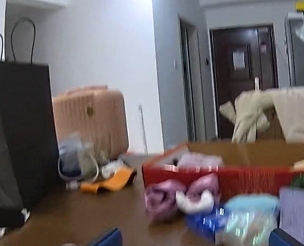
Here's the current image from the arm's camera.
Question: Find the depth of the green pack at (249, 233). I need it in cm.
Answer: 26.4 centimetres

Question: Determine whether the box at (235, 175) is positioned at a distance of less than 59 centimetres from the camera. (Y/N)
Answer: Y

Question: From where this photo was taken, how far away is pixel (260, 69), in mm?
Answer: 4589 millimetres

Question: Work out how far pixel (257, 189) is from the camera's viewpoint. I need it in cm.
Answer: 40.5 centimetres

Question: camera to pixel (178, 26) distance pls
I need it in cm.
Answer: 373.1 centimetres

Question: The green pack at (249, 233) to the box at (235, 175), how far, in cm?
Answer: 16.2 centimetres

